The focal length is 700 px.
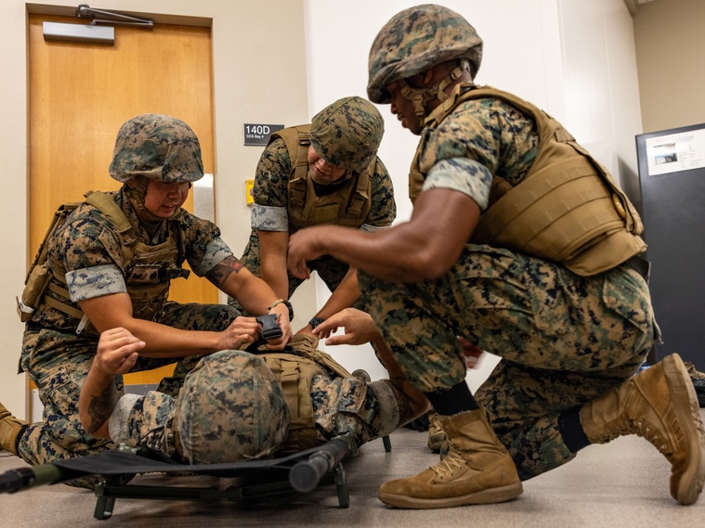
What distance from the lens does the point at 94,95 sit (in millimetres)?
3731

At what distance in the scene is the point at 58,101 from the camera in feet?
12.1

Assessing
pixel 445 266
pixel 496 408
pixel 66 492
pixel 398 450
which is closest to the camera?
pixel 445 266

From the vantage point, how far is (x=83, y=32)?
12.1ft

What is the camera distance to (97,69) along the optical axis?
3741 millimetres

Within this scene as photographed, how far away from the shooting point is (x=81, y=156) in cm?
367

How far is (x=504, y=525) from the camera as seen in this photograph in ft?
4.67

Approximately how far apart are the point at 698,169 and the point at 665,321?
1.14 meters

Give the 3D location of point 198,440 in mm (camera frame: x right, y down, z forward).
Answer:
(-340, 390, 1539)

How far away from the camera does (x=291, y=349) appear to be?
6.72 feet

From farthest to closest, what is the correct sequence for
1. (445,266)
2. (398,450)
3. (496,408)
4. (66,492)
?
(398,450), (66,492), (496,408), (445,266)

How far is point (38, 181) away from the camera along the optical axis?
3.61 meters

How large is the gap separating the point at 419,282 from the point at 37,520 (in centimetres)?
109

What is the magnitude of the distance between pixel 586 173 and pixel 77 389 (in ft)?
5.22

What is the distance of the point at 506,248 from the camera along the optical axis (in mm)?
1670

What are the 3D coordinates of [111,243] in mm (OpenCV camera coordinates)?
(-712, -60, 2061)

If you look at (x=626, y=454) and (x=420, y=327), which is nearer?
(x=420, y=327)

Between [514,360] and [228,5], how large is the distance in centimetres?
293

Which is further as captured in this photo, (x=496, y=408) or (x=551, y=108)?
(x=551, y=108)

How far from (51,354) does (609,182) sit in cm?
177

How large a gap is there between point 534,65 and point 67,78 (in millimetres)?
2539

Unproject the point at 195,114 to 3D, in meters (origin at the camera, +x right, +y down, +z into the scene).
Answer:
(-0.86, -0.82, 3.83)

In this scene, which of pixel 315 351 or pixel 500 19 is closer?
pixel 315 351
